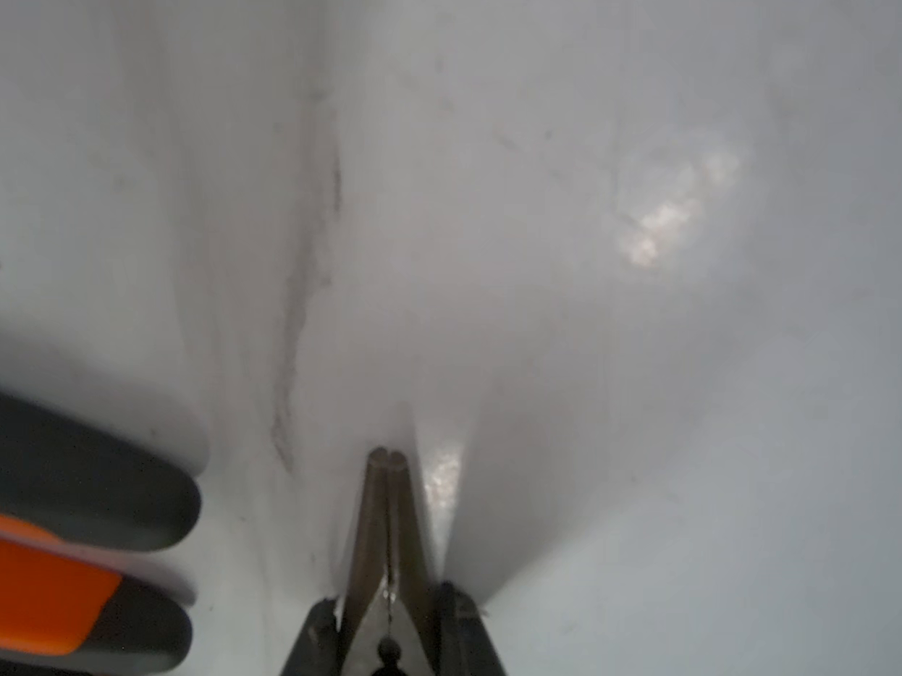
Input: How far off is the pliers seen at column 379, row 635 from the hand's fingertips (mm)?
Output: 20mm away.
